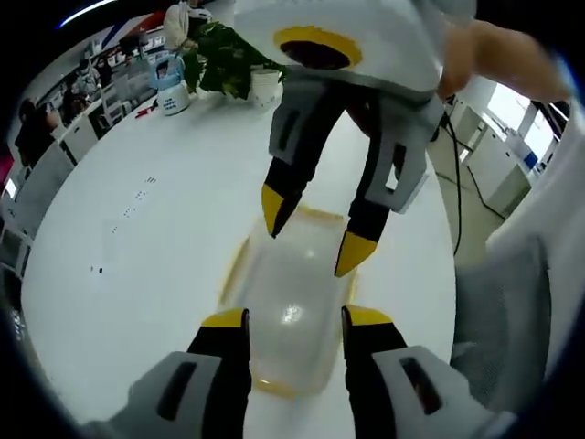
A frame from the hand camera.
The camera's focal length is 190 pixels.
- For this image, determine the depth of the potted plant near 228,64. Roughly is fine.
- Somewhere near 33 cm.
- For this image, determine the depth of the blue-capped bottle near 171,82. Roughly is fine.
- Somewhere near 39 cm.
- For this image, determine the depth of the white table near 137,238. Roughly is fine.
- Somewhere near 24 cm.
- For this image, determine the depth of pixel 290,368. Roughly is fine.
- Somewhere near 17 cm.
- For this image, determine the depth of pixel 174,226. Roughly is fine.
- Somewhere near 26 cm.
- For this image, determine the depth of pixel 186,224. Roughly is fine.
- Somewhere near 26 cm.
